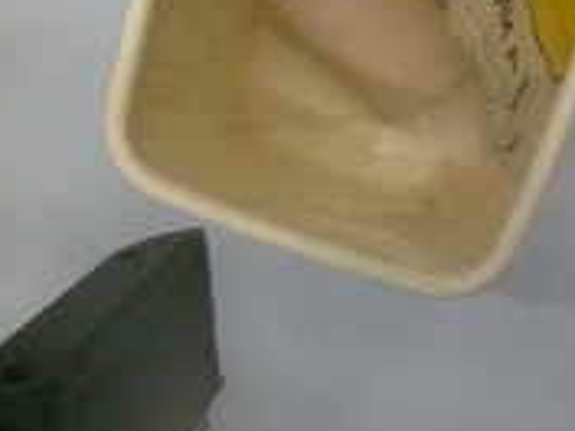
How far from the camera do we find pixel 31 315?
1.513 ft

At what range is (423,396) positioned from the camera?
41.8 centimetres

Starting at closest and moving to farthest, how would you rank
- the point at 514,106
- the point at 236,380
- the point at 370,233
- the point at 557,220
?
1. the point at 370,233
2. the point at 514,106
3. the point at 557,220
4. the point at 236,380

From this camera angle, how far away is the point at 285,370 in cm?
43.5

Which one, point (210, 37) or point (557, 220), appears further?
point (557, 220)

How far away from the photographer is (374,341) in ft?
1.375

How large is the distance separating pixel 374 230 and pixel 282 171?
7.7cm

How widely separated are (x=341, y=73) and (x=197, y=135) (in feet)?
0.282

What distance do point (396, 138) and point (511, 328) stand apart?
0.130m

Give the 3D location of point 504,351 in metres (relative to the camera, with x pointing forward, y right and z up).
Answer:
(0.401, 0.127, -0.080)

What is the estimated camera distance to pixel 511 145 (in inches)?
11.79

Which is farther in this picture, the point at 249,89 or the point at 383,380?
the point at 383,380

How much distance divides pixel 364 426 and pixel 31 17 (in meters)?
0.298

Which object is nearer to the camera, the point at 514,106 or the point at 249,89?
the point at 514,106

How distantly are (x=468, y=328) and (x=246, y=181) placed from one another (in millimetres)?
170

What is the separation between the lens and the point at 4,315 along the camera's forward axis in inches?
18.33

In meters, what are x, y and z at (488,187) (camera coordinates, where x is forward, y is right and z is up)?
(0.305, 0.089, 0.012)

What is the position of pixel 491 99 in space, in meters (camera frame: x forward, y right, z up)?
(0.344, 0.102, 0.058)

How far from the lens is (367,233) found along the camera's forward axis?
0.290 metres

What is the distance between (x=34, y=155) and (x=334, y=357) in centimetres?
20.6

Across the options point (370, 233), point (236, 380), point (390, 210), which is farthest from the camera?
point (236, 380)

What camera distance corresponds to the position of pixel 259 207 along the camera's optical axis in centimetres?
28.5

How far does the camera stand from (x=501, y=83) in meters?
0.330
